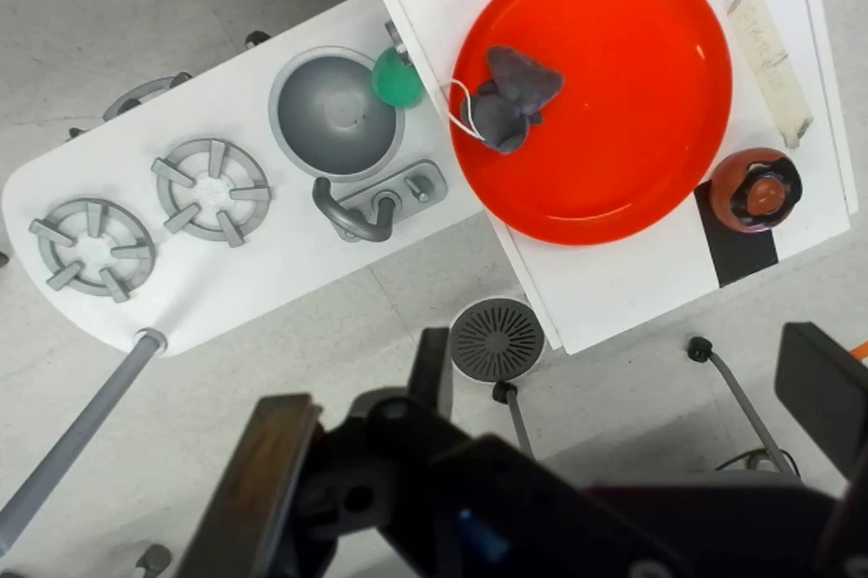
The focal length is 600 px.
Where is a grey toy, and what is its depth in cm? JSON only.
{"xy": [526, 84], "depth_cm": 36.0}
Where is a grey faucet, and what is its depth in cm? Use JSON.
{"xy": [347, 218], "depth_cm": 63.1}
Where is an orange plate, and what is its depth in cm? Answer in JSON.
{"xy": [609, 165], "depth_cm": 41.3}
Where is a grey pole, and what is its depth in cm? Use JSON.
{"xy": [19, 511], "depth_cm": 54.5}
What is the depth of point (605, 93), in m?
0.396
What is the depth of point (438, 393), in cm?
12.3
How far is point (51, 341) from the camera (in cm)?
126.5
